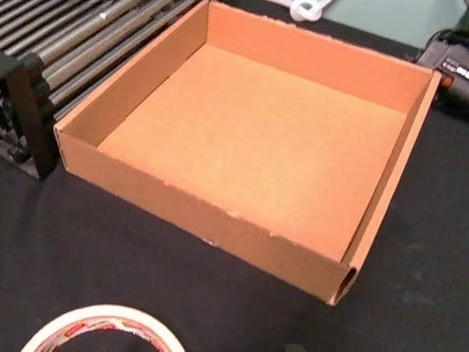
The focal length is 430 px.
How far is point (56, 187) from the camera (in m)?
0.292
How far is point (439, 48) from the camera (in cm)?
32.1
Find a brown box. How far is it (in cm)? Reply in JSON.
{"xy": [259, 132], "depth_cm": 32.6}
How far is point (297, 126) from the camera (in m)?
0.330
